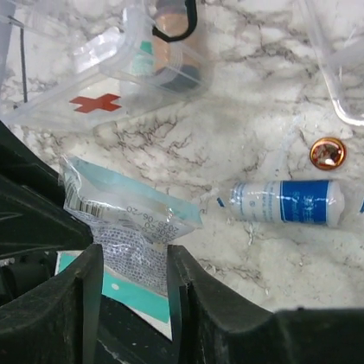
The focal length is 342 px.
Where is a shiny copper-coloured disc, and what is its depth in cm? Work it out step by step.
Position in the image: (327, 151)
Edge pixels: (328, 137), (328, 170)
Apparent span = 170 - 137 = 33 px
Actual span ≈ 2.6 cm
Distance from the camera = focal length · actual span / apparent span = 342 · 2.6 / 33 = 26.9 cm
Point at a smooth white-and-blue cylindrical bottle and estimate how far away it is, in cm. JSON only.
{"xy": [287, 201], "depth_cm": 26.0}
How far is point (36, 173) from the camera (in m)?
0.175
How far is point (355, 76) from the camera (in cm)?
25.7
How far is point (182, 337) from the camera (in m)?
0.091
